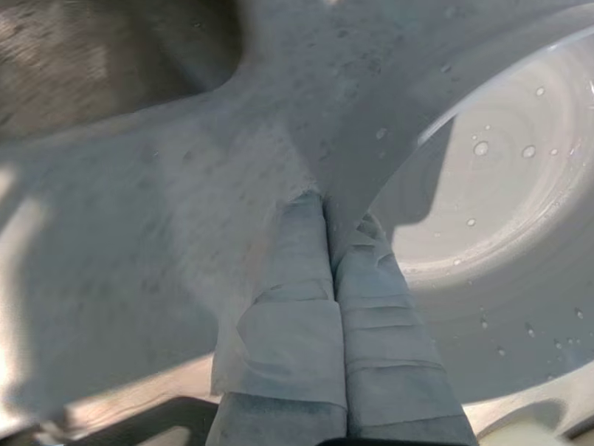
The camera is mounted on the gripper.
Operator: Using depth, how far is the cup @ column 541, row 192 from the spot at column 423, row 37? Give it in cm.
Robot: 7.4 cm
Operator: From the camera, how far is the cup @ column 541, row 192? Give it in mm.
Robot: 185 mm
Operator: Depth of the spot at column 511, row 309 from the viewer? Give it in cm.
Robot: 19.0 cm
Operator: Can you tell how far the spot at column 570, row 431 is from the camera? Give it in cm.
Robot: 41.5 cm
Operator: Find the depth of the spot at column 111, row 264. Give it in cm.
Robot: 16.1 cm
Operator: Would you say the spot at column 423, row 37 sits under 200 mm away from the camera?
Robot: Yes
